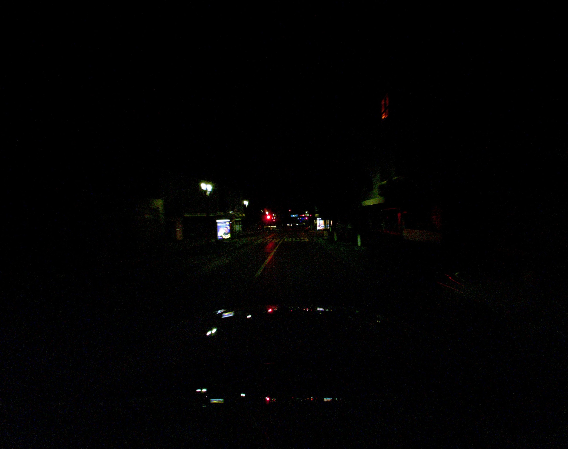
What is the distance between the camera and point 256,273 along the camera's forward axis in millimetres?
6832

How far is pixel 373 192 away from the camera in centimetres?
2060

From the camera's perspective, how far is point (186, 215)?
2564 centimetres

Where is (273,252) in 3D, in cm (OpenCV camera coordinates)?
(-84, 160, 1196)

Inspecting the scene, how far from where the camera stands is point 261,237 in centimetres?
2712

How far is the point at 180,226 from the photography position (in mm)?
25138

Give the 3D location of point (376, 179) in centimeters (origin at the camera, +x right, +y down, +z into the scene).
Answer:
(818, -399, 1961)

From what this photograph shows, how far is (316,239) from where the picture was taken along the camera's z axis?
18408 mm

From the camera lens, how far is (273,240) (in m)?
21.6

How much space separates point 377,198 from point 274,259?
427 inches

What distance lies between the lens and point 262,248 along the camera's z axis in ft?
46.2

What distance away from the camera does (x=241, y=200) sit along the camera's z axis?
51996mm

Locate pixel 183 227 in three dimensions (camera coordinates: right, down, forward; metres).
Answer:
(-12.84, 0.55, 26.04)

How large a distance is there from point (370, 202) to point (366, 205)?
1.22 metres
